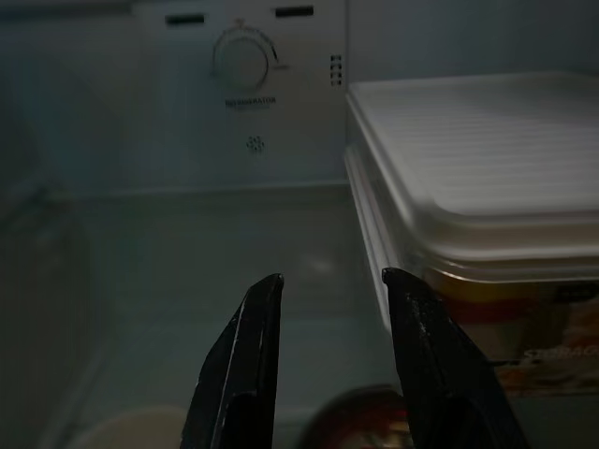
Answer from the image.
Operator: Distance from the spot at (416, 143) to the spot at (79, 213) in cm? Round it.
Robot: 36
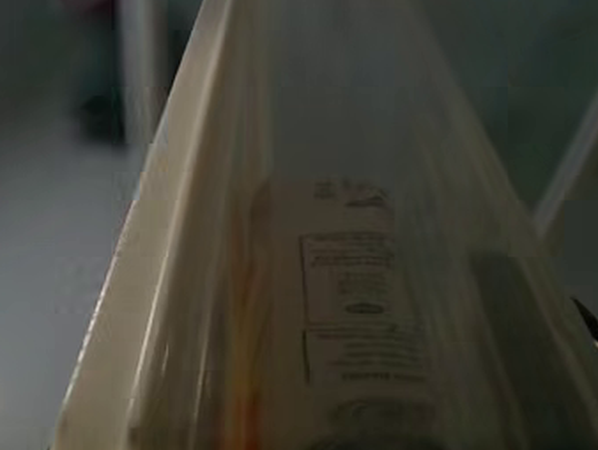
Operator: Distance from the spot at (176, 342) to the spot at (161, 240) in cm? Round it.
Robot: 1
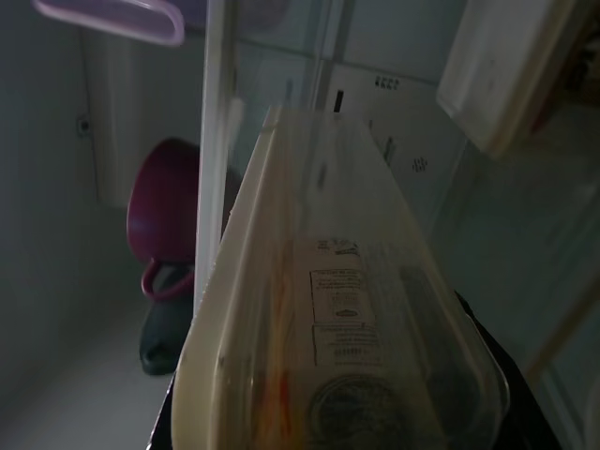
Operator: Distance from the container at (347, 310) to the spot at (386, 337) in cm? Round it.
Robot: 1
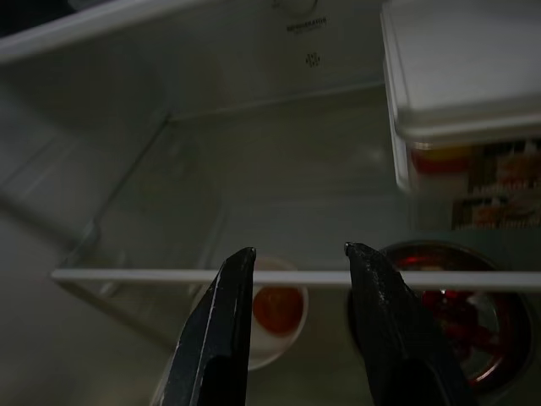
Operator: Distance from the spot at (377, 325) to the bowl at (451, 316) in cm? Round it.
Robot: 35
